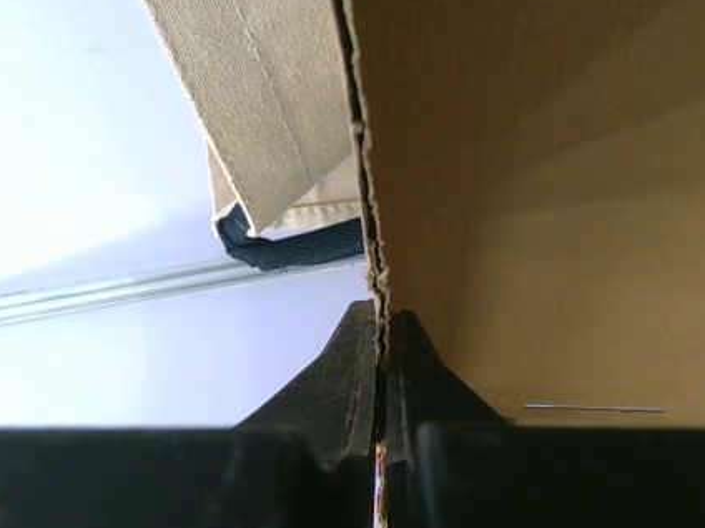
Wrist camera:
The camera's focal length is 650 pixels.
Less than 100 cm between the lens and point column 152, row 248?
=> yes
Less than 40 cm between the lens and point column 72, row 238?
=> no
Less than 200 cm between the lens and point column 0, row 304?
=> yes
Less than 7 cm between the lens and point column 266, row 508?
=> yes
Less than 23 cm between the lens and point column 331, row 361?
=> yes
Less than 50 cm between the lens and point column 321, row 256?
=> yes
